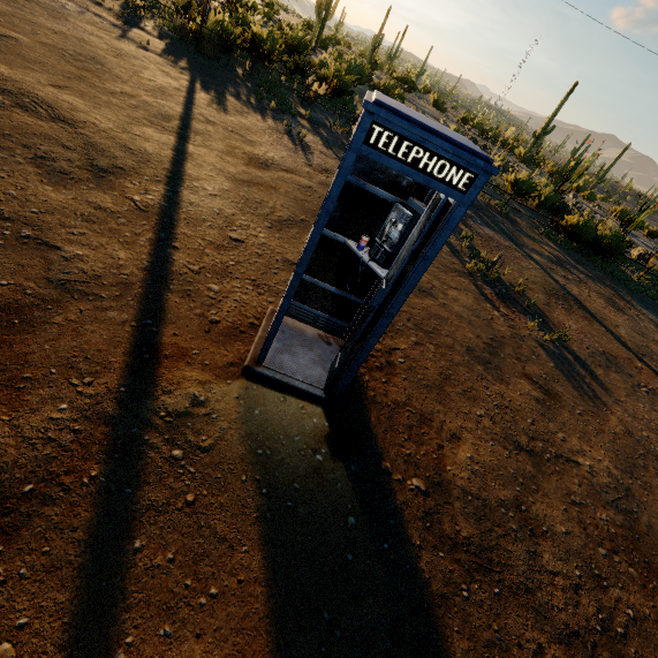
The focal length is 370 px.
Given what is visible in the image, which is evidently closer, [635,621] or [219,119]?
[635,621]

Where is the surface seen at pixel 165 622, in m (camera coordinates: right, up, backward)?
(-0.99, -1.78, -2.20)

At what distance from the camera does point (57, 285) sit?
370 centimetres

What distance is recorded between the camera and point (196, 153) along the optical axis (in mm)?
7559

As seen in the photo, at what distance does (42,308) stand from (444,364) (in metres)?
5.05

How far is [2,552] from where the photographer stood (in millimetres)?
2118

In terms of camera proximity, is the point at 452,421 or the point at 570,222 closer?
the point at 452,421

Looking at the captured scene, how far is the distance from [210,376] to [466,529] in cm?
290

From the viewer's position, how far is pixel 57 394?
290cm

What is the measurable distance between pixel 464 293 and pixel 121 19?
1614 cm

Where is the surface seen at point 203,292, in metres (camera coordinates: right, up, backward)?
(-1.58, 0.46, -4.58)

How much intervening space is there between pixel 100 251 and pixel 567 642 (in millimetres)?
6055

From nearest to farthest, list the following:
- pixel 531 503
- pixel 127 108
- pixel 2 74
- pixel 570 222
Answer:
pixel 531 503, pixel 2 74, pixel 127 108, pixel 570 222

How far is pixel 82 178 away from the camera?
526cm

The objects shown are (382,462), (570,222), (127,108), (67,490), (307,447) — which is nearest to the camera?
(67,490)

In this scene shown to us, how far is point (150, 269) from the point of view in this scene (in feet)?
14.6

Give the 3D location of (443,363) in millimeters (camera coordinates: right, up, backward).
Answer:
(1728, -524, -5663)

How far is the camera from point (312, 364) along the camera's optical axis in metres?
4.17

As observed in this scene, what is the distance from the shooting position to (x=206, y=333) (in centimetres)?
408

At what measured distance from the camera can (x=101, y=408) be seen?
297cm

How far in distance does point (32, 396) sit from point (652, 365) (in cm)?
1303

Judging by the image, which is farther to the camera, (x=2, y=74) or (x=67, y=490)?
(x=2, y=74)

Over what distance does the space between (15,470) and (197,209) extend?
4.56 m
